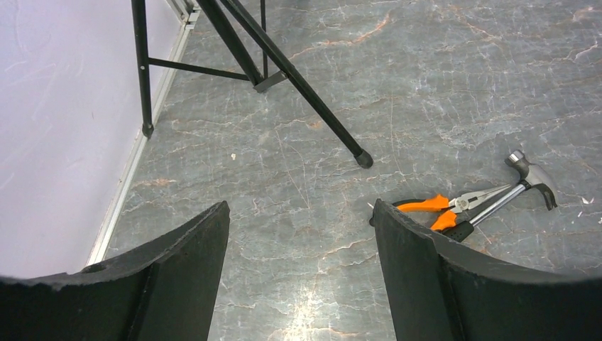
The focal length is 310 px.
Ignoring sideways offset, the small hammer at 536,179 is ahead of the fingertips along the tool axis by 13 centimetres.
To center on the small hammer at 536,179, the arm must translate right.
